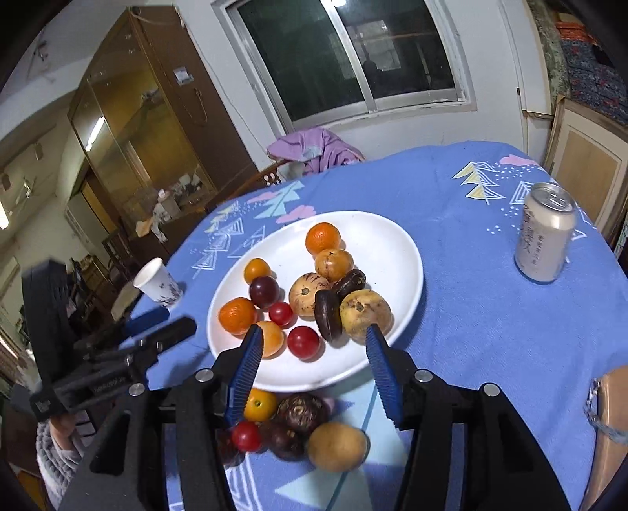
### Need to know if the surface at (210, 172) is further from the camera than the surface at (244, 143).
no

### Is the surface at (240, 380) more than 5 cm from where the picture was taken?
yes

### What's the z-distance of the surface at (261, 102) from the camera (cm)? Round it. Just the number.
116

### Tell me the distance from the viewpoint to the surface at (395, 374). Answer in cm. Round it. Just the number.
8

